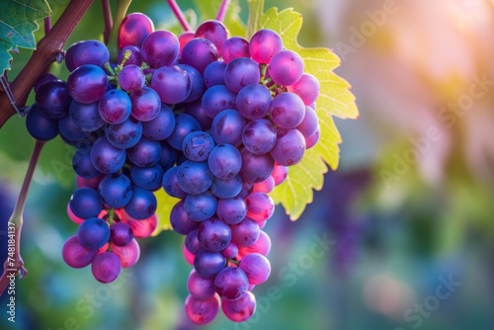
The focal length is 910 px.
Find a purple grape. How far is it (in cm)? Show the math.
Pixel: (171, 84)
Endpoints: (153, 73), (190, 94)
Apparent size = √((190 - 153)² + (94 - 73)²) = 43 px
Physical size ≈ 2.0 cm
Depth = focal length × physical size / apparent size = 910 × 2.0 / 43 = 42.3 cm
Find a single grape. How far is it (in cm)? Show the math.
Pixel: (160, 48)
Endpoints: (144, 59), (176, 38)
Apparent size = √((176 - 144)² + (59 - 38)²) = 38 px
Physical size ≈ 1.9 cm
Depth = focal length × physical size / apparent size = 910 × 1.9 / 38 = 45.5 cm
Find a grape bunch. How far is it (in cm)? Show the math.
Pixel: (181, 149)
Endpoints: (145, 16), (225, 315)
Apparent size = √((225 - 145)² + (315 - 16)²) = 310 px
Physical size ≈ 15.2 cm
Depth = focal length × physical size / apparent size = 910 × 15.2 / 310 = 44.6 cm
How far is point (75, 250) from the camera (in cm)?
47.1
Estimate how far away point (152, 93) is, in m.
0.43
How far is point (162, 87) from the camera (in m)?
0.43
